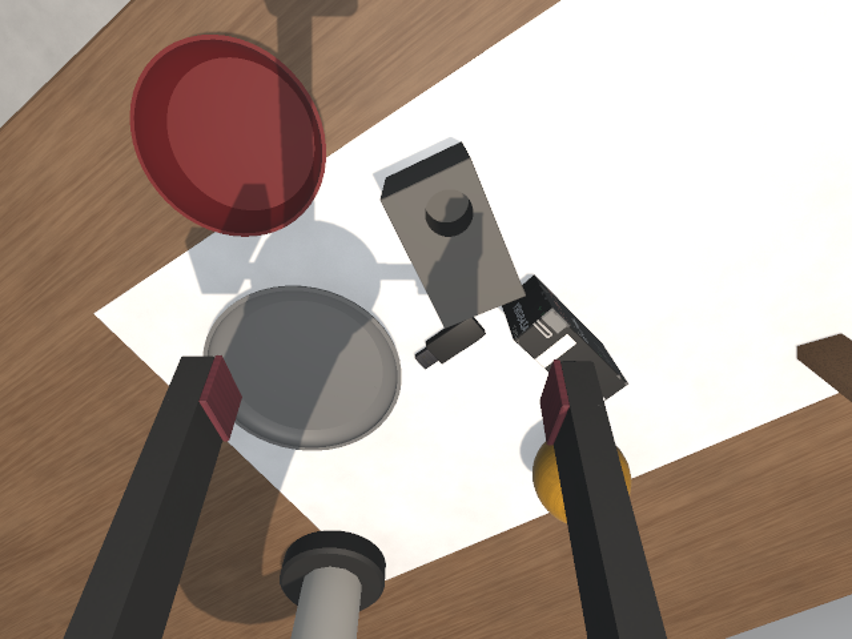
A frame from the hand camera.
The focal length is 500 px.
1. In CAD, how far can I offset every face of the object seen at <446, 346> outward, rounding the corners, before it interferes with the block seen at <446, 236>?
2.2 centimeters
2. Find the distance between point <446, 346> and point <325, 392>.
9.4 centimeters
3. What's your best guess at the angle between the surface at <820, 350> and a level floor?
90 degrees
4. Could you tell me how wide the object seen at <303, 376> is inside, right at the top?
12.7 centimeters
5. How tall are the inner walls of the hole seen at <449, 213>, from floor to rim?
2.4 centimeters
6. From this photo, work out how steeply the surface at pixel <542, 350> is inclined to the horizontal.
0 degrees
